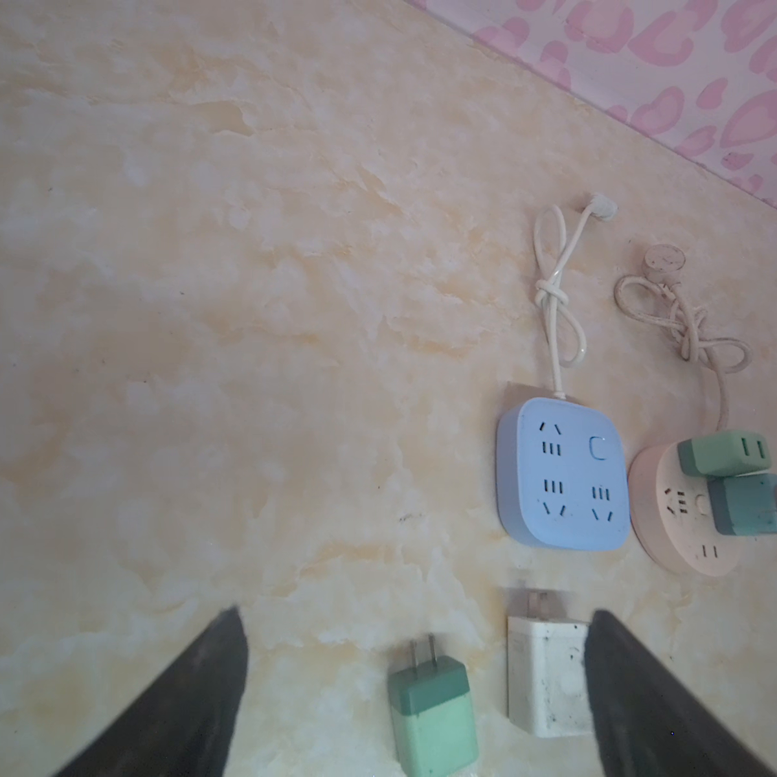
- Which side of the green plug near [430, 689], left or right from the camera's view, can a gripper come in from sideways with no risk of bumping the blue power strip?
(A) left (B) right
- (A)
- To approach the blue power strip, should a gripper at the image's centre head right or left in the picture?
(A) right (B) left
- (A)
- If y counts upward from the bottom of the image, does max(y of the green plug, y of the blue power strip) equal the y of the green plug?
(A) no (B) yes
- (A)
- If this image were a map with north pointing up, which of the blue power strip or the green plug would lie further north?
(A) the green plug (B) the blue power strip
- (B)
